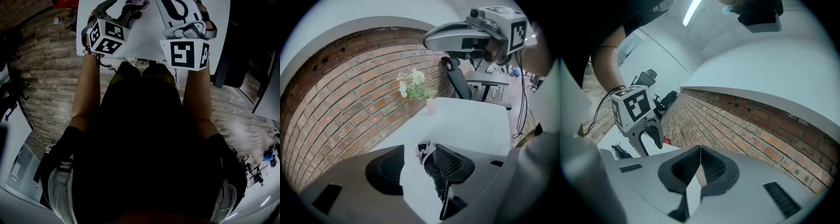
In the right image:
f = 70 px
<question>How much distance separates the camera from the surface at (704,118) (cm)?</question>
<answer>70.1 centimetres.</answer>
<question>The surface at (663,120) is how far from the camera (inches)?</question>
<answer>73.8 inches.</answer>
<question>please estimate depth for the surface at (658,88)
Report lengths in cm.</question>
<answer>223.9 centimetres.</answer>
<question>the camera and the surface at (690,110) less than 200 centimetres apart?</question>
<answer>Yep.</answer>
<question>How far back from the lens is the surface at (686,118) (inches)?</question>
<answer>37.8 inches.</answer>
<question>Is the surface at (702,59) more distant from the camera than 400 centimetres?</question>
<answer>Nope.</answer>
